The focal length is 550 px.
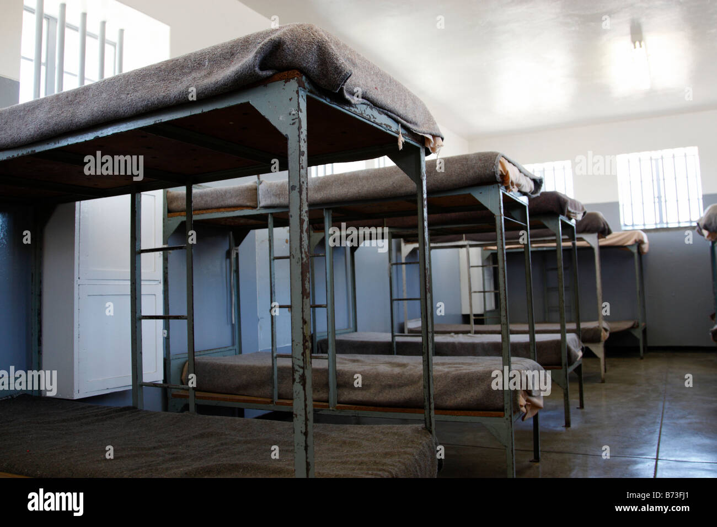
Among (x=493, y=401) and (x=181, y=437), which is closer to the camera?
(x=181, y=437)

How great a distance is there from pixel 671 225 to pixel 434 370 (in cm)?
903

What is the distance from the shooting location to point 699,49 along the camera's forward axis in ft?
26.1

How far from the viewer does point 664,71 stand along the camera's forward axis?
8.70 metres

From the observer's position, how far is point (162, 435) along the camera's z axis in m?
2.98

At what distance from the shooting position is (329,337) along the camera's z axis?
4.17 metres

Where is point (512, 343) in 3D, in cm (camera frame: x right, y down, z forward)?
(173, 91, 620)

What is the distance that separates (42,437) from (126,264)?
1.80 metres

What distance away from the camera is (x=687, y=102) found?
33.4ft

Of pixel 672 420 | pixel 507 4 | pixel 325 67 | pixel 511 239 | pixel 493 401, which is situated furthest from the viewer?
pixel 511 239

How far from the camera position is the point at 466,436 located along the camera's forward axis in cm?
530

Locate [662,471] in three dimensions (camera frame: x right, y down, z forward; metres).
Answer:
(2.18, 1.49, 3.94)

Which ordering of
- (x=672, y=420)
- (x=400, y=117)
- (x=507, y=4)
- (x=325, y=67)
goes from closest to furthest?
(x=325, y=67), (x=400, y=117), (x=672, y=420), (x=507, y=4)

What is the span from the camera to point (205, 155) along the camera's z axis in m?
2.91

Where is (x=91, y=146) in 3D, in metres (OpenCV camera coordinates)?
(-1.32, -0.57, 2.71)

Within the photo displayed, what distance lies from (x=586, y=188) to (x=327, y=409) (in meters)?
9.07

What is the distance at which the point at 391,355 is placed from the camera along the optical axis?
5.25 metres

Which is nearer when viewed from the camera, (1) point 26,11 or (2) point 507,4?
(1) point 26,11

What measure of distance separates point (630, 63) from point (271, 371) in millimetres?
7240

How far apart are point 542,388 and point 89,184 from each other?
142 inches

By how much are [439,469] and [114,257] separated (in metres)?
2.93

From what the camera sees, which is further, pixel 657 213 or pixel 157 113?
pixel 657 213
